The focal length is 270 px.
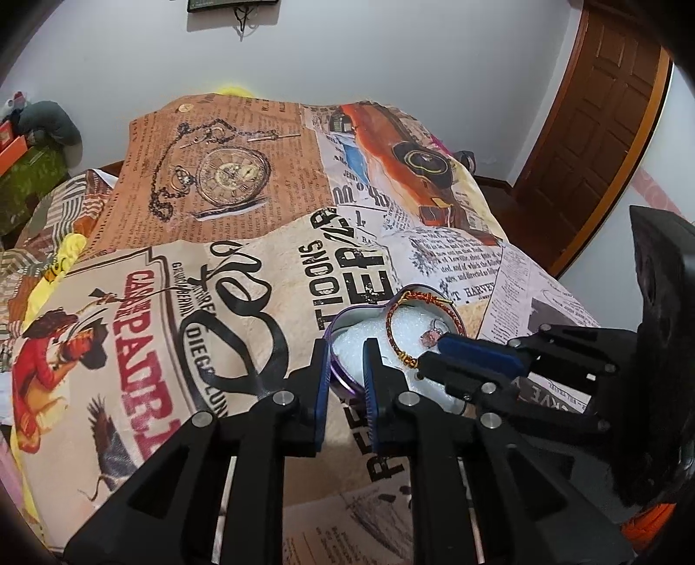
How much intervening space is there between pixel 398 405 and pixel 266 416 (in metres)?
0.040

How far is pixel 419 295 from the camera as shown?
0.624ft

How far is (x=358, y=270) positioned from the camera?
22.0 cm

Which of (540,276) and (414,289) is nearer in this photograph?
(414,289)

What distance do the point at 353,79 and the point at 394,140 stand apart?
0.804 metres

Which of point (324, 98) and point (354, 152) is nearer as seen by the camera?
point (354, 152)

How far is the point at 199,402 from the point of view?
14.9cm

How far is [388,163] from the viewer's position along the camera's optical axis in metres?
0.535

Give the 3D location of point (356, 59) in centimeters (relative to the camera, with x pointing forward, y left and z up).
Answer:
(95.4, -4.0, 105.8)

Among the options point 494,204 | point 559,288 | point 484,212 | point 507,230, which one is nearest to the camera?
point 559,288

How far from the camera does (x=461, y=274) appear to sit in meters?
0.251

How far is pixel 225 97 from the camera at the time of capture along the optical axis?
1.603ft

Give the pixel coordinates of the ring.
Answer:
(431,337)

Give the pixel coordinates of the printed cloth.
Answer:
(244, 244)

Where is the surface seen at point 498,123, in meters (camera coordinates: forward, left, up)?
(1.390, -1.038, 1.080)

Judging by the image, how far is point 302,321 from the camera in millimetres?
185

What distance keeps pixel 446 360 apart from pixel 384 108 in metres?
0.706

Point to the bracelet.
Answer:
(394, 312)

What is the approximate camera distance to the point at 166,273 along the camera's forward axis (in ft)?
0.866

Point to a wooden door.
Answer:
(594,108)

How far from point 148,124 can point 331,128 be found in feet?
1.407
